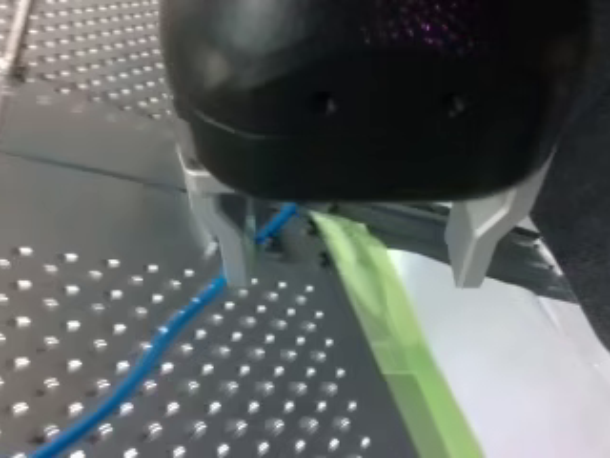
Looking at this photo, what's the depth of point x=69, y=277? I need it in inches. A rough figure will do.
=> Approx. 11 in
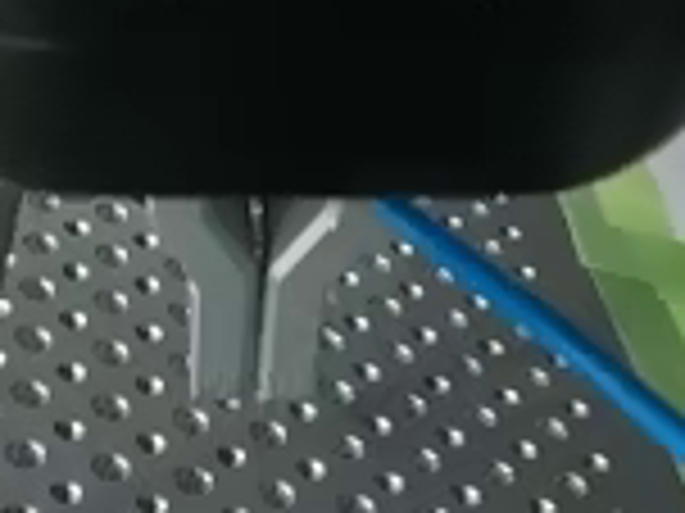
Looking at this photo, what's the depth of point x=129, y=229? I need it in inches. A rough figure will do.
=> Approx. 15 in
